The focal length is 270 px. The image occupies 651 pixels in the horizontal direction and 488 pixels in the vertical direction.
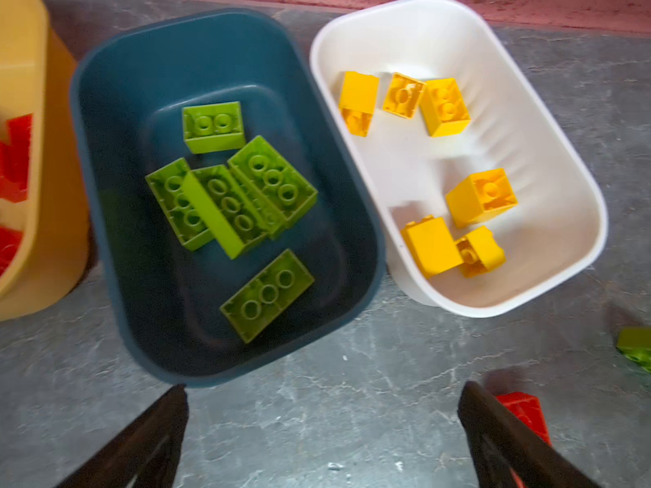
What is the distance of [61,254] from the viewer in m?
0.184

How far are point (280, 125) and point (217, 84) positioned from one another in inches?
2.69

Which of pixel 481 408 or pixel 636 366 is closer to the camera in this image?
pixel 481 408

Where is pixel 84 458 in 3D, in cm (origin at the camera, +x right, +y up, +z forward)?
(-16.6, -13.8, 18.9)

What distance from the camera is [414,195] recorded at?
26.0 cm

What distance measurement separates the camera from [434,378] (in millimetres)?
223

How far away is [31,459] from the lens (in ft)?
0.609

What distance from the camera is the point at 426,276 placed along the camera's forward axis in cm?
21.3

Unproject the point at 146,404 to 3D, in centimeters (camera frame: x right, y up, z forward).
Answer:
(-13.0, -10.9, 20.0)

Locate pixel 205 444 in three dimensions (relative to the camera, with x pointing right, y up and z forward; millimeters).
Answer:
(-86, -134, 197)

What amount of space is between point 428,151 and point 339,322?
195mm

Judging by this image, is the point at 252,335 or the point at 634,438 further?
the point at 634,438

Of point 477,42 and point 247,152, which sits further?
point 477,42

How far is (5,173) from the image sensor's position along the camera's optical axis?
0.651ft

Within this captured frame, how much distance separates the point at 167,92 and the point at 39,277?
16.8 centimetres

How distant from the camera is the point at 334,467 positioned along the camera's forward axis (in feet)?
0.660

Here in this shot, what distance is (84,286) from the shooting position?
216 mm

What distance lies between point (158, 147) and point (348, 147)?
0.176m

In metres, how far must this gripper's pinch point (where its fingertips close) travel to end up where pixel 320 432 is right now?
0.138

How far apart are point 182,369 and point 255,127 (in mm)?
202

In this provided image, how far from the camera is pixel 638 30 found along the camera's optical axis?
0.373 m

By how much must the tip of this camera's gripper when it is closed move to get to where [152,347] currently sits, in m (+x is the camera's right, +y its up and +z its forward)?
(-0.099, -0.006, 0.064)

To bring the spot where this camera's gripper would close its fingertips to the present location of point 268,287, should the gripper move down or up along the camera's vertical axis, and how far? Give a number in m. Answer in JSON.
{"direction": "up", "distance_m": 0.020}

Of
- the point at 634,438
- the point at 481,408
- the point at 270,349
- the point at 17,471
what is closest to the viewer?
the point at 481,408

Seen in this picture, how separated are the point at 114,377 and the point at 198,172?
0.155 meters

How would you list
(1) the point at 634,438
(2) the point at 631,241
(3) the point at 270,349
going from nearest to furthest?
1. (3) the point at 270,349
2. (1) the point at 634,438
3. (2) the point at 631,241

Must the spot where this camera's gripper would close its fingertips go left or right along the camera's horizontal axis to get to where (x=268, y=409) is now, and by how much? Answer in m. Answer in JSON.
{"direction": "left", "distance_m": 0.041}
